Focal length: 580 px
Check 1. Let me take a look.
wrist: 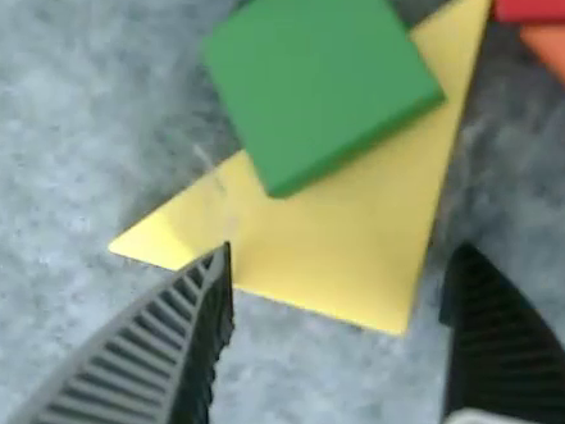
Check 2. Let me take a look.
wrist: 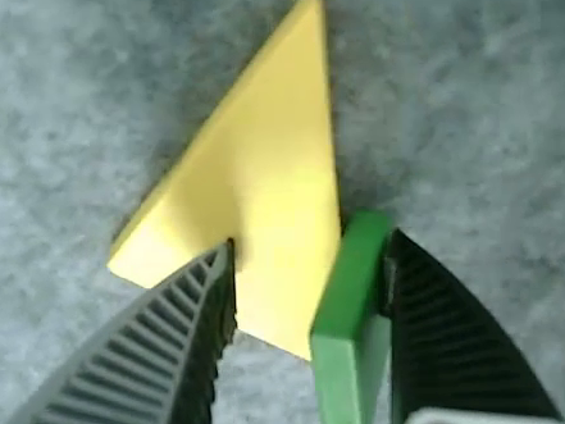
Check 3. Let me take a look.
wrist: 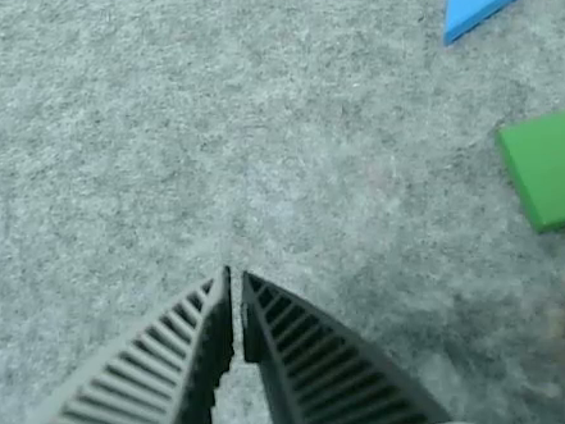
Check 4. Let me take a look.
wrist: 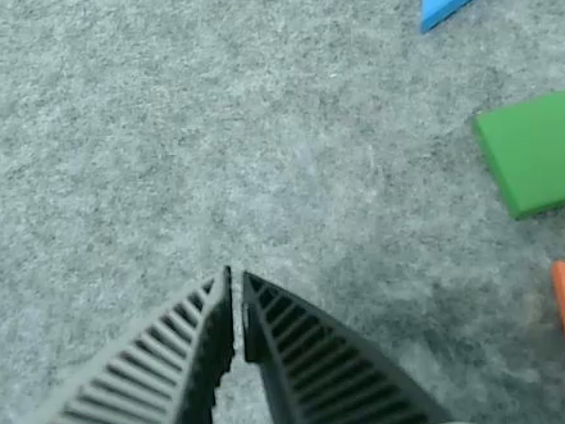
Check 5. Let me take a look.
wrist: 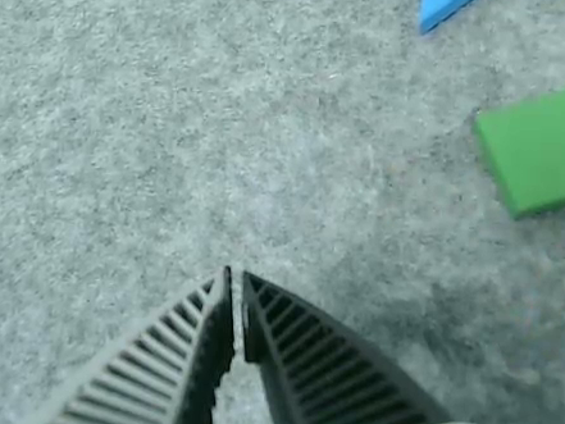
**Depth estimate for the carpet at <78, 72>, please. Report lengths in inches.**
From the lens, the carpet at <78, 72> is about 10.0 inches away.

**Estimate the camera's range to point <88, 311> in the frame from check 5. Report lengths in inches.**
The z-distance from the camera to point <88, 311> in the frame from check 5 is 7.9 inches.

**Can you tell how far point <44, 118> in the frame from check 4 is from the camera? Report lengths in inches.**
The distance from the camera to point <44, 118> in the frame from check 4 is 9.6 inches.

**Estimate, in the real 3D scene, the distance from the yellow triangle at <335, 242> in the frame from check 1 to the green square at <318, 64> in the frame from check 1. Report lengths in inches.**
The direct distance between the yellow triangle at <335, 242> in the frame from check 1 and the green square at <318, 64> in the frame from check 1 works out to 1.5 inches.

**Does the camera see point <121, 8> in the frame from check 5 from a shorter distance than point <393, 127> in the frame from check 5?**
No.

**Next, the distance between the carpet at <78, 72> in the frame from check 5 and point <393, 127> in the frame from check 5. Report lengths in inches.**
The segment joining the carpet at <78, 72> in the frame from check 5 and point <393, 127> in the frame from check 5 has a length of 5.5 inches.

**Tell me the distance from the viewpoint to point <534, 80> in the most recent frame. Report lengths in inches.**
Point <534, 80> in the most recent frame lies at roughly 8.2 inches from the camera.

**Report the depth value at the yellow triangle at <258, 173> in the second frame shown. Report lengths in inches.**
The distance between the lens and the yellow triangle at <258, 173> in the second frame shown is 4.2 inches.

